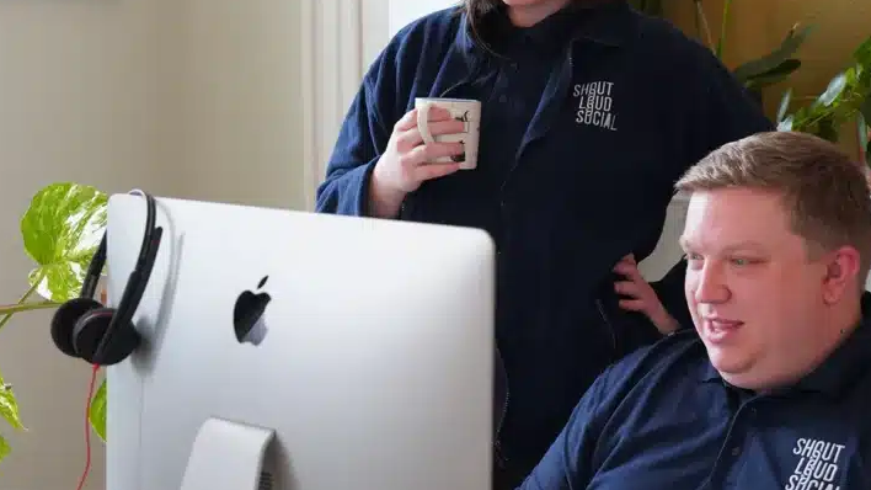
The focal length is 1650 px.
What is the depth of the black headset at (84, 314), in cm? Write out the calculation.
Edges: (155, 198), (60, 351)
Actual size ≈ 15.0 cm
Size in pixels = √((155 - 60)² + (351 - 198)²) = 180 px
Depth = focal length × actual size / size in pixels = 1650 × 15.0 / 180 = 137.5 cm
